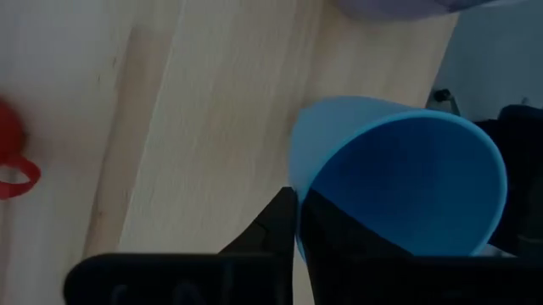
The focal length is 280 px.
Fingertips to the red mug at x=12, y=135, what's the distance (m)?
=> roughly 0.301m
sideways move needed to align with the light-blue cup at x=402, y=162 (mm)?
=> 58mm right
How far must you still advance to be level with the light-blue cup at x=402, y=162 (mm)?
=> roughly 38mm
